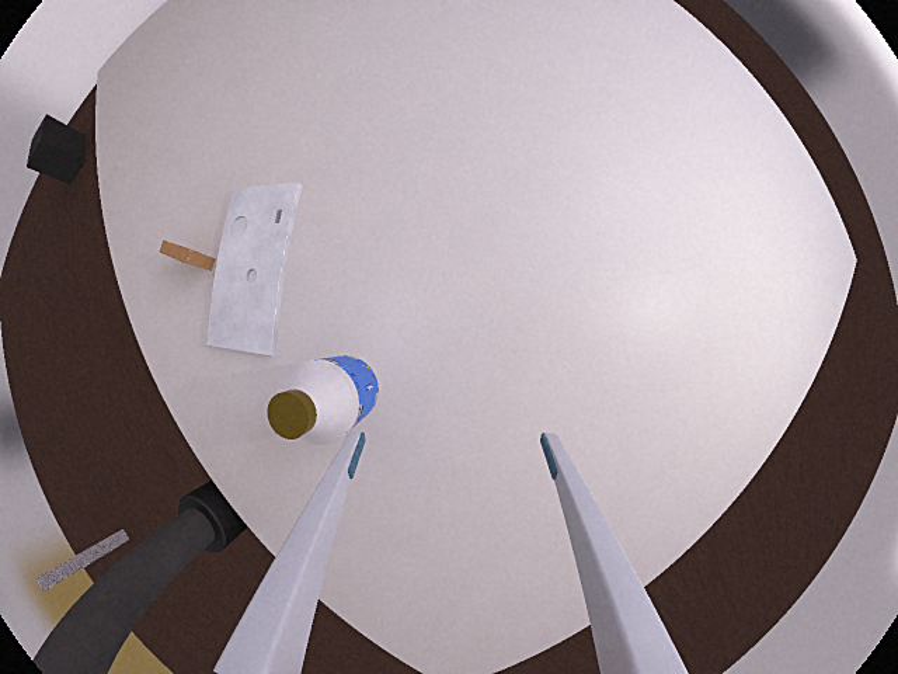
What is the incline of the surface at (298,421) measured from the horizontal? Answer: approximately 0 deg
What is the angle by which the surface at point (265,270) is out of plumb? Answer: approximately 90 deg
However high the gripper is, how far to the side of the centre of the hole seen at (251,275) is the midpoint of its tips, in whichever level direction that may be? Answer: approximately 0.247 metres
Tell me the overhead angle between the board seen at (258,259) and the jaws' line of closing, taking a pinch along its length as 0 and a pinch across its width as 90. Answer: approximately 84 deg
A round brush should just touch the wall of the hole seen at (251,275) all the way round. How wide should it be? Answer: approximately 0.015 metres
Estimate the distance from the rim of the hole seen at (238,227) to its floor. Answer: approximately 0.004 metres
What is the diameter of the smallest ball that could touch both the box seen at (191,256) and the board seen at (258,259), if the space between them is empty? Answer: approximately 0.010 metres
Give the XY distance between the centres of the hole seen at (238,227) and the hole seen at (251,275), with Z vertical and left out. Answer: approximately 0.065 metres
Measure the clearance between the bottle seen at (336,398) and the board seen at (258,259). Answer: approximately 0.060 metres
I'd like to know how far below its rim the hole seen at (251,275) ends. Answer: approximately 0.006 metres
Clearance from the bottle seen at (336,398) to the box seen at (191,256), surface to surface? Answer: approximately 0.196 metres
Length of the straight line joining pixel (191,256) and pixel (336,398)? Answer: approximately 0.252 metres
